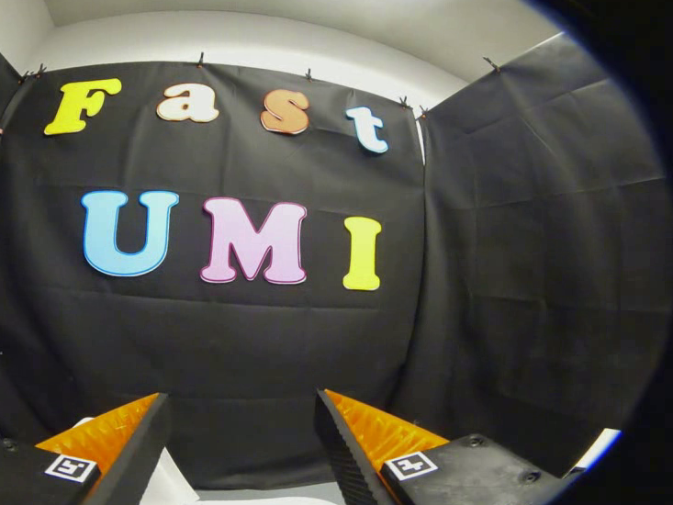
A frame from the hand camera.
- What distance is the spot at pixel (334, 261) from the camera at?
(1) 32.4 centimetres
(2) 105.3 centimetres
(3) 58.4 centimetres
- (2)
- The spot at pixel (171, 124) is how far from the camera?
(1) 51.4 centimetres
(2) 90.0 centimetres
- (2)
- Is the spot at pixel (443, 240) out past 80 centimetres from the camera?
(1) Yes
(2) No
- (1)
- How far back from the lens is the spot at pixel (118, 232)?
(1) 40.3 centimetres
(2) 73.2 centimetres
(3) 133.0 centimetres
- (2)
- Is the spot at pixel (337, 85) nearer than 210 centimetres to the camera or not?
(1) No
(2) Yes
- (2)
